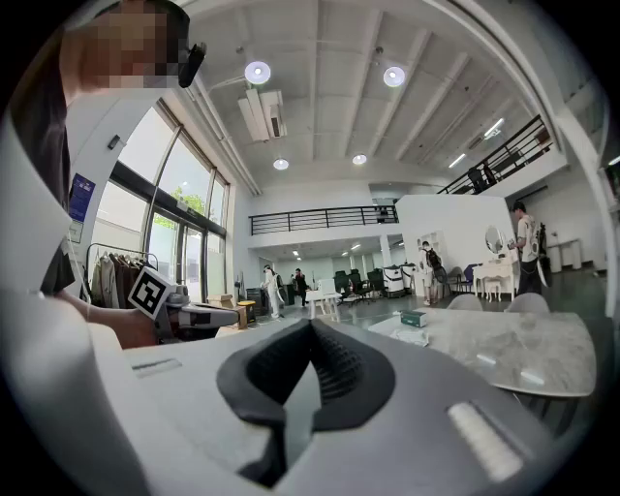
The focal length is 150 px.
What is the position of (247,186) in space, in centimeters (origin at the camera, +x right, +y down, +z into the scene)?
(-269.9, -255.5, 564.5)

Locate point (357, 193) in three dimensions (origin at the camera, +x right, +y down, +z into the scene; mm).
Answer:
(2076, -2364, 6073)

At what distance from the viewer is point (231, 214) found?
469.6 cm

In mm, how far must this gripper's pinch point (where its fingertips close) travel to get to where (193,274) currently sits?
4100

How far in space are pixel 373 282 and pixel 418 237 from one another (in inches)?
92.21

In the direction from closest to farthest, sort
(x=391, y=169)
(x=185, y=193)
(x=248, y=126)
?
(x=185, y=193)
(x=248, y=126)
(x=391, y=169)

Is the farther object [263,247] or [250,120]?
[263,247]

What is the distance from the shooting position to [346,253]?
6.865 metres

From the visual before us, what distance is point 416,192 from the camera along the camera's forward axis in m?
6.072

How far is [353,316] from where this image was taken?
3.630m

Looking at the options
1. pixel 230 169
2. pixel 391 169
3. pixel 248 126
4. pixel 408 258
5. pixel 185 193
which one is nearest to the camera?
pixel 185 193

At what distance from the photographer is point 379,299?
4.876 meters

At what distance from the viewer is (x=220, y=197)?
4.513 m

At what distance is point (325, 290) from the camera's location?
2752mm

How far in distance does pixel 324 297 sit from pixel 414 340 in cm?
208.3

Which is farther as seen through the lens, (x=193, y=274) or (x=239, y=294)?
(x=239, y=294)

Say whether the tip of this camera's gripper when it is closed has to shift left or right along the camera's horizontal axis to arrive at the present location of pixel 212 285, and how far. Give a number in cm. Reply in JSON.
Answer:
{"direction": "left", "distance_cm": 283.1}

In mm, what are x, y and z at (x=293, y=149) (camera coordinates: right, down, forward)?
(-718, -3864, 5156)

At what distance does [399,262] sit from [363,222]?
2639mm

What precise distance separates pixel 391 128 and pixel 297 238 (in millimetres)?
5937

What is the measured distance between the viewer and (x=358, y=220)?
19.390ft

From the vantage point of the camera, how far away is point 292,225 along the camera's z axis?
5916 mm

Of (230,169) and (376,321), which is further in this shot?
(230,169)

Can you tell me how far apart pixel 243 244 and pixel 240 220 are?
3.025 feet

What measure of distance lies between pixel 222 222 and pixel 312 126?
4.624 meters

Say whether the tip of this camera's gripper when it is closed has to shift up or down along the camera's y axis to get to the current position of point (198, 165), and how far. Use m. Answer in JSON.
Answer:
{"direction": "up", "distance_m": 2.432}

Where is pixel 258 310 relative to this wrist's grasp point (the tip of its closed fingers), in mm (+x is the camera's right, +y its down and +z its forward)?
(-1736, 2057, 4313)
